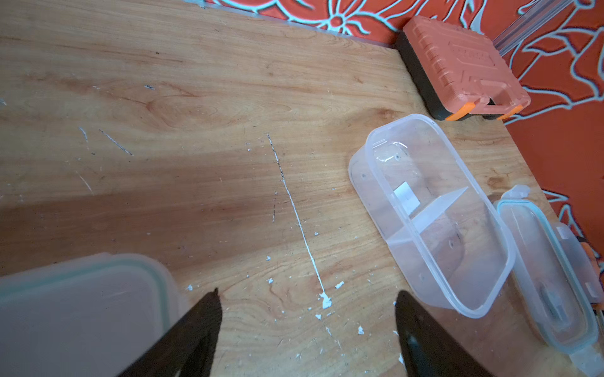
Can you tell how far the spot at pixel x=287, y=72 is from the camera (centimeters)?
29 cm

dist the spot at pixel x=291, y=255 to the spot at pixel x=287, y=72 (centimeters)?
23 cm

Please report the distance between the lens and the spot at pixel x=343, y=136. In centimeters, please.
29 cm

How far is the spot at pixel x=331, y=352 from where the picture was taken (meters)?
0.19 m

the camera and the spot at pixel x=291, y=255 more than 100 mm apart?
yes

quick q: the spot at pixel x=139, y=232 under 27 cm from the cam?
yes

